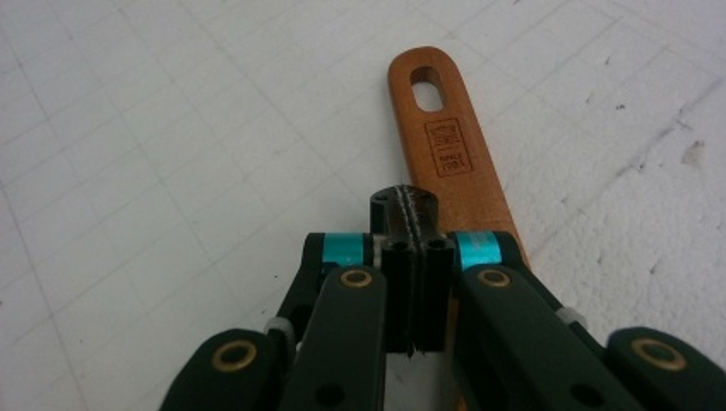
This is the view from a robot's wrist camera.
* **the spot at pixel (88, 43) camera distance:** 16.1cm
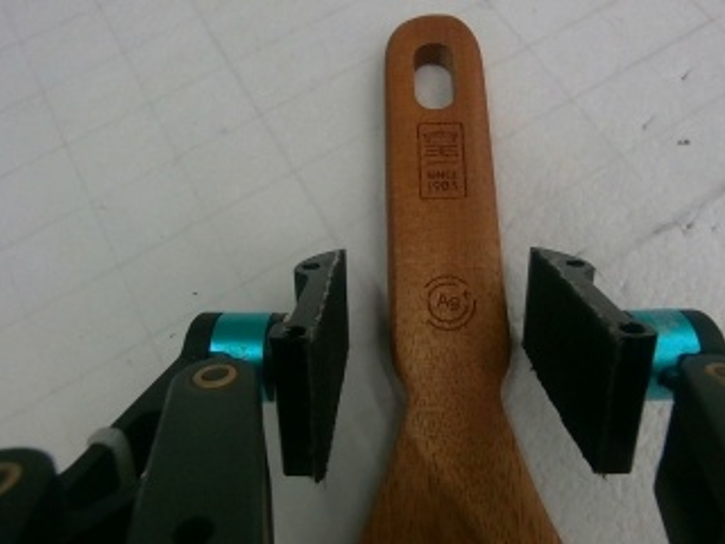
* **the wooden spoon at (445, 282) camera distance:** 10.5cm
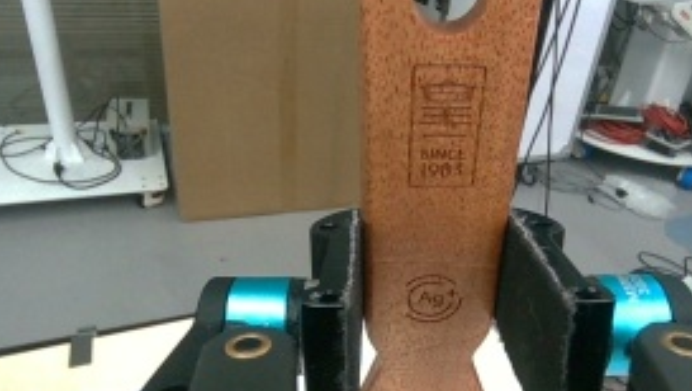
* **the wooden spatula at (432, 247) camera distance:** 9.5cm
